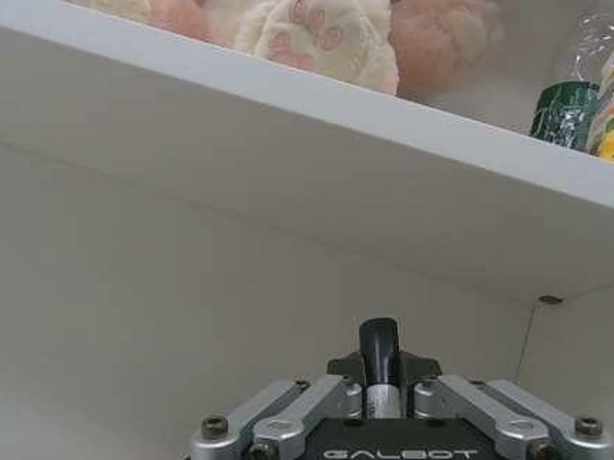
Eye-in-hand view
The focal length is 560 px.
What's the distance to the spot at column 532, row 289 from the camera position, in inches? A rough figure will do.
14 in.

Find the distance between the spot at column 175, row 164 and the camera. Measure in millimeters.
352 mm.

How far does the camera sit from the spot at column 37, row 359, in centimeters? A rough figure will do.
44 cm.

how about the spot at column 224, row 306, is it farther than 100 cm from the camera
No.

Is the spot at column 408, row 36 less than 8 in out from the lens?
No.

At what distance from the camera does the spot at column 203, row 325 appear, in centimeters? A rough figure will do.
44 cm.

